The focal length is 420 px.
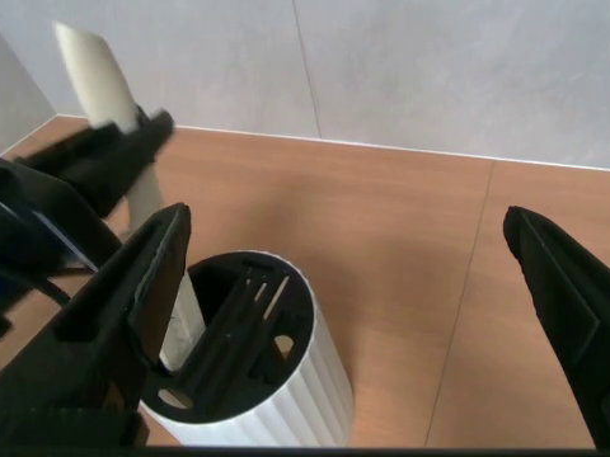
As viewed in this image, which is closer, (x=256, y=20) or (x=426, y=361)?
(x=426, y=361)

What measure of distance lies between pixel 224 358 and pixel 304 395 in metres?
0.065

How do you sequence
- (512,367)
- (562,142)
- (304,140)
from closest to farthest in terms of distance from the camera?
(512,367), (562,142), (304,140)

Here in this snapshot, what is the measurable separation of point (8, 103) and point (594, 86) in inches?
47.61

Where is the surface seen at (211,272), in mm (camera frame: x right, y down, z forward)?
(-82, 38, 368)

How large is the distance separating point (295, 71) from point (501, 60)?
329 mm

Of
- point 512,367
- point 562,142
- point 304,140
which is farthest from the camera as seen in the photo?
point 304,140

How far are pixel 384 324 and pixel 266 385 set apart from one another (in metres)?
0.274

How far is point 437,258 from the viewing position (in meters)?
0.585

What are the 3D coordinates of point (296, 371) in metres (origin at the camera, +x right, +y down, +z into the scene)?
(-0.006, 0.100, 0.290)

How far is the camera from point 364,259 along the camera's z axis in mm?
612

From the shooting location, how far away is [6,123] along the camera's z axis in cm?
102.7

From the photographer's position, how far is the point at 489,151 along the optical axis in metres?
0.662

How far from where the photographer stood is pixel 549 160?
0.629 meters

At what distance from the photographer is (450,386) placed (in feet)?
1.502

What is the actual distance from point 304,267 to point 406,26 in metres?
0.373

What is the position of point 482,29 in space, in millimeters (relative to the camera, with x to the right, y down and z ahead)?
(233, -261, 532)

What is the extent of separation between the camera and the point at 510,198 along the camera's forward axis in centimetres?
61.5

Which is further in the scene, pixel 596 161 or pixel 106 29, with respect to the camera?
pixel 106 29

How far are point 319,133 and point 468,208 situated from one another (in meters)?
0.319

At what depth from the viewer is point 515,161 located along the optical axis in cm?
67.0

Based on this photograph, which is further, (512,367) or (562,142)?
(562,142)

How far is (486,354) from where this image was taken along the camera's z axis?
1.559 ft
